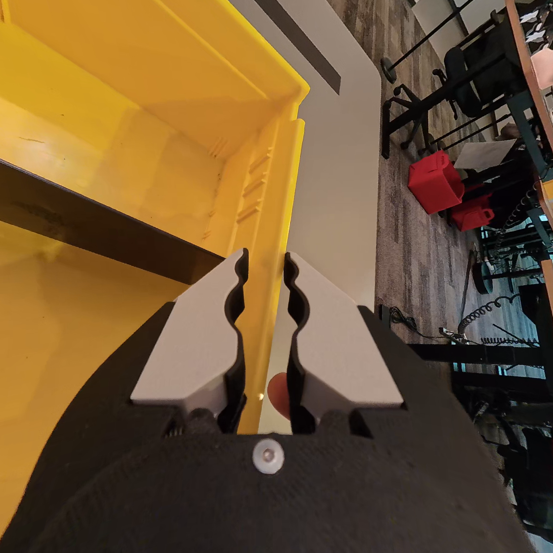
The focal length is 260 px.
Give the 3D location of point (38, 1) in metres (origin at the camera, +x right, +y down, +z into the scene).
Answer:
(-0.146, -0.168, 0.154)

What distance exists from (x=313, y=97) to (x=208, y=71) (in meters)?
0.25

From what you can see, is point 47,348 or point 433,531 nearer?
point 433,531

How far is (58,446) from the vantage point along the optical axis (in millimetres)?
52

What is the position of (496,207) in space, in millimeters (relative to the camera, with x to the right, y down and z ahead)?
(2248, -709, 2759)

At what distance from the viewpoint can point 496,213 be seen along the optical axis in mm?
2796

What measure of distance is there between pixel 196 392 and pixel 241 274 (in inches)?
2.43

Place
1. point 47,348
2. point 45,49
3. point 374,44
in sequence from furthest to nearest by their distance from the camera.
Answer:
point 374,44
point 45,49
point 47,348

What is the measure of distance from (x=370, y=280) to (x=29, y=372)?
1.201 feet

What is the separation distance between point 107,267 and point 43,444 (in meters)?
0.11

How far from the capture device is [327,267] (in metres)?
0.33

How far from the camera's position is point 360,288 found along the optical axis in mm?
362

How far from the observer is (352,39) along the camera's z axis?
1.657ft

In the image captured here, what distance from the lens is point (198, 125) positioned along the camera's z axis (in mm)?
222

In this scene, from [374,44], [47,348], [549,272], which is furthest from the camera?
[374,44]

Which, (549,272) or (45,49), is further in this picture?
(549,272)

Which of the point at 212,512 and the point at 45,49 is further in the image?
the point at 45,49

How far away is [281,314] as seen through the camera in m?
0.26

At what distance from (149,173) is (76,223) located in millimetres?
84

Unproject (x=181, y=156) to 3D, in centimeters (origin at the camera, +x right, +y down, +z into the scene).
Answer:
(-8.4, -10.4, 22.3)

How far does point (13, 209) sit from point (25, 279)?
0.04 meters

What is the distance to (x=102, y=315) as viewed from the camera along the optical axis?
0.543 feet

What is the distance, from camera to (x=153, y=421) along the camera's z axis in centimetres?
5.7
